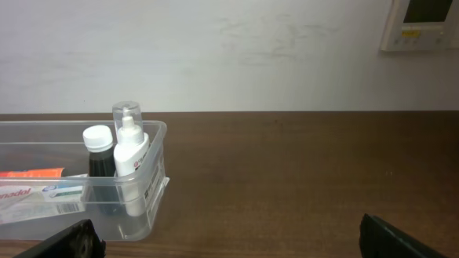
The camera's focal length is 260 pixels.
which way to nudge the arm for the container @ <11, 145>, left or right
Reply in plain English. Looks like left.
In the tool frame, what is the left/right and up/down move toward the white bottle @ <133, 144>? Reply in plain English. Go 9.8 centimeters to the left and 5.5 centimeters down.
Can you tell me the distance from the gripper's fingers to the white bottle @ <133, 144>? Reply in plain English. I'd put it at 22.2 centimeters.
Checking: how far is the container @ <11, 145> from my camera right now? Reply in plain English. Roughly 37.8 centimeters.
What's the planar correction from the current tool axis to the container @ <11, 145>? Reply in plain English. To center the container @ <11, 145> on the tool axis, the gripper moves 31.1 centimeters to the left and 9.3 centimeters down.
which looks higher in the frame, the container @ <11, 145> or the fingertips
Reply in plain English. The container @ <11, 145> is higher in the frame.
